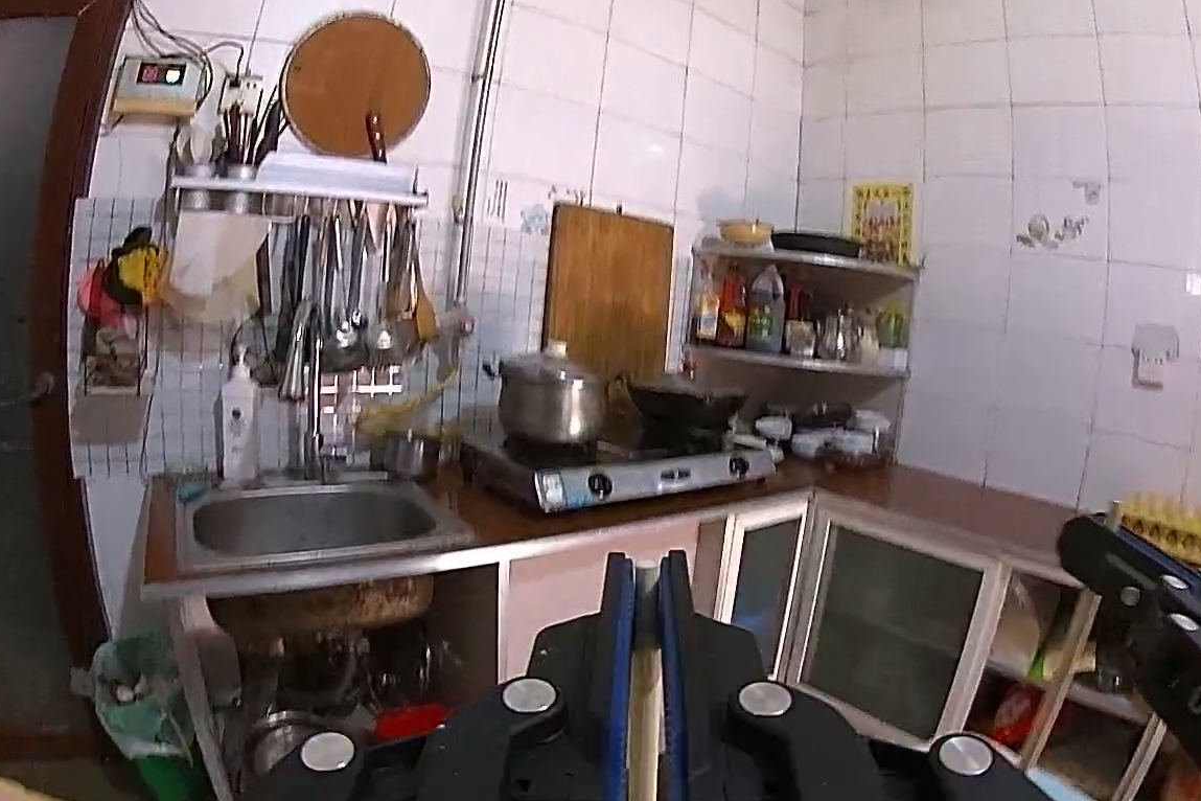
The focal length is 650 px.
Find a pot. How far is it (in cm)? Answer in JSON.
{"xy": [554, 402], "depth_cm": 132.5}
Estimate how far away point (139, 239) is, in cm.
92.3
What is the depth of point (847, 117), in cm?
215.4
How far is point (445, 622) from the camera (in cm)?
126.1
